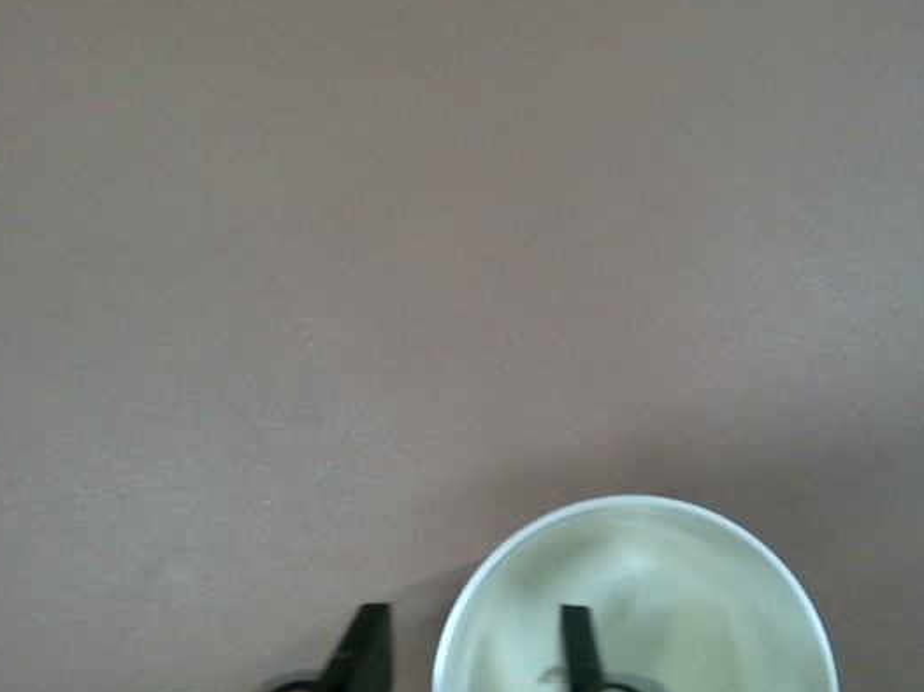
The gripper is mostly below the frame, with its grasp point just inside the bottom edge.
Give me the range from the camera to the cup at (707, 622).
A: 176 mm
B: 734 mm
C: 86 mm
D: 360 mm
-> A
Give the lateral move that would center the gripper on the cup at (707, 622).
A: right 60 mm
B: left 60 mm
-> A
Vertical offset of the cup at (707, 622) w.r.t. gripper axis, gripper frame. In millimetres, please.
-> up 6 mm
